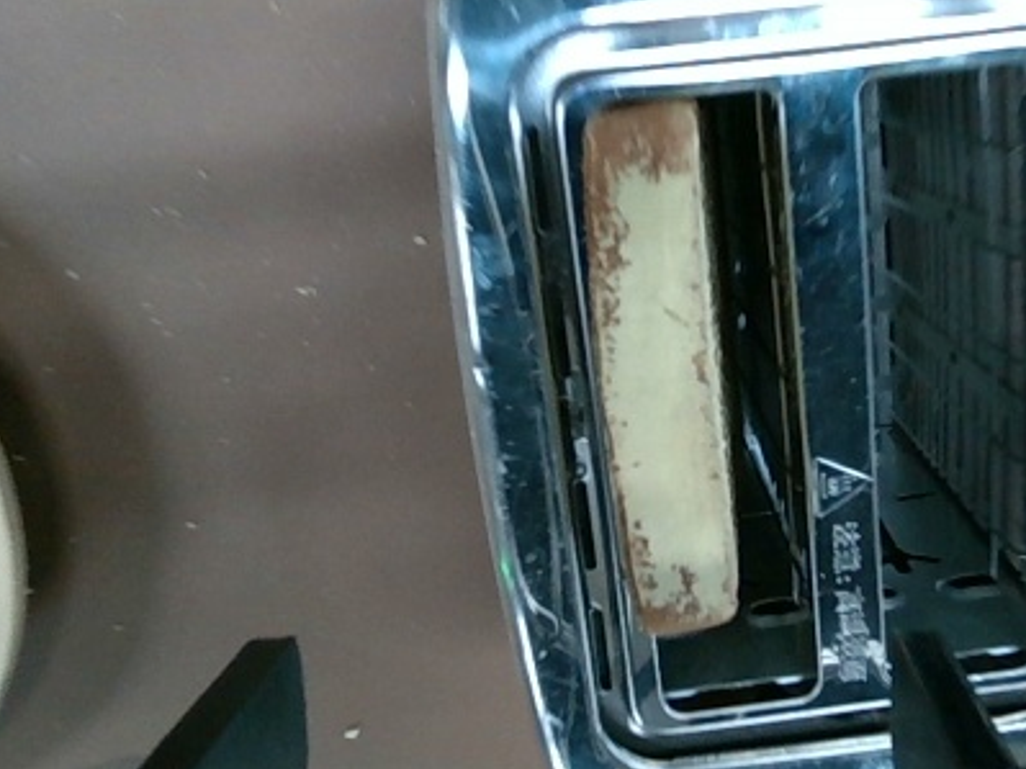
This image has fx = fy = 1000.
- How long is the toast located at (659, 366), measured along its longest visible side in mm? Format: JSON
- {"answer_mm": 117}
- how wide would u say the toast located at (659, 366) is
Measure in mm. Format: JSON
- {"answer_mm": 26}
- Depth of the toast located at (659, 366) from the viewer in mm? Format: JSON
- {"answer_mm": 206}
